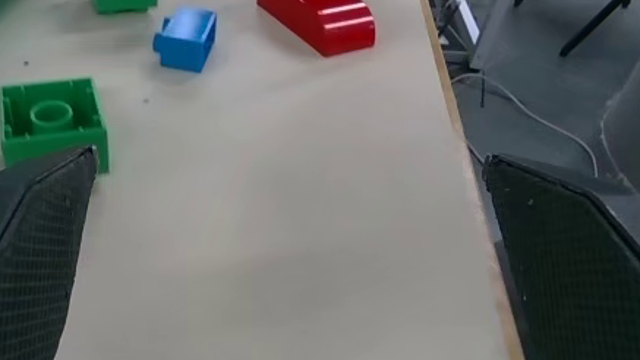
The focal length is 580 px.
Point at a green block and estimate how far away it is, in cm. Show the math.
Location: (44, 117)
Opposite edges: (0, 129), (103, 125)
Size in pixels = √((103 − 0)² + (129 − 125)²) = 103 px
Real size ≈ 3.2 cm
Depth = focal length × real size ÷ size in pixels = 580 × 3.2 ÷ 103 = 18.0 cm
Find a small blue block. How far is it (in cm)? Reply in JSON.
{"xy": [185, 40], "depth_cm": 25.4}
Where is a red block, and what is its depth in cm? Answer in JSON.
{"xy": [318, 8], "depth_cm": 28.7}
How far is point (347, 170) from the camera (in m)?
0.215
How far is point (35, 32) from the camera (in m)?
0.272
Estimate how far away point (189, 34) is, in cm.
25.8
